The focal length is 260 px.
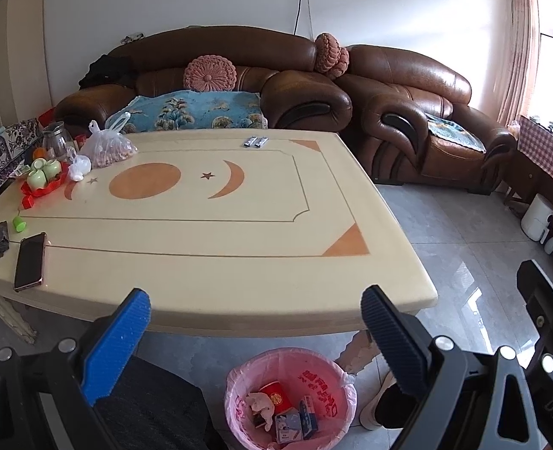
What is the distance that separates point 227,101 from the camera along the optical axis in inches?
54.73

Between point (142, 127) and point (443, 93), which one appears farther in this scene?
point (443, 93)

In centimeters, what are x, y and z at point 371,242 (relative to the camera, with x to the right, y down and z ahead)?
(19.6, 3.7, 51.7)

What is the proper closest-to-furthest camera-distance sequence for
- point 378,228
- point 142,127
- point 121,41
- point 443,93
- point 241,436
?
1. point 241,436
2. point 378,228
3. point 142,127
4. point 121,41
5. point 443,93

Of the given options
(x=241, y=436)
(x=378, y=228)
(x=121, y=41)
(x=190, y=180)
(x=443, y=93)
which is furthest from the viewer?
(x=443, y=93)

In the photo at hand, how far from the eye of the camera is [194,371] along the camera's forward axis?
2.286ft

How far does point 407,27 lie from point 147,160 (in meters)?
2.397

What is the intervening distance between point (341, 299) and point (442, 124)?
1.780 metres

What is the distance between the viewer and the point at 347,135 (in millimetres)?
1573

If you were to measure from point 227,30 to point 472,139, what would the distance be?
1.966 m

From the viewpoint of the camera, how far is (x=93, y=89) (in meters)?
1.277

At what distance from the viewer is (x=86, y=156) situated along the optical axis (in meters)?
0.642

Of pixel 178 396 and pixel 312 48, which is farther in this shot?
pixel 312 48

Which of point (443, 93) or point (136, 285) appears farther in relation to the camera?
point (443, 93)

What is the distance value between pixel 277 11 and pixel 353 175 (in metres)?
1.773

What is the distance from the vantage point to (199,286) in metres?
0.406

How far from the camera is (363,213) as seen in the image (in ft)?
1.944

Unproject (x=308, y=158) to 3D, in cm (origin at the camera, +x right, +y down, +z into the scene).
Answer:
(10.1, -20.7, 79.8)

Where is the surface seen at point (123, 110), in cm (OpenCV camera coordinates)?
(-97.3, -73.7, 135.9)

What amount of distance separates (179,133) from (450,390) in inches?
40.98

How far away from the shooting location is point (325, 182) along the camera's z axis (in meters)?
0.690

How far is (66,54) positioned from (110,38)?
1.837ft

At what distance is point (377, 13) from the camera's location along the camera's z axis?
157.6cm
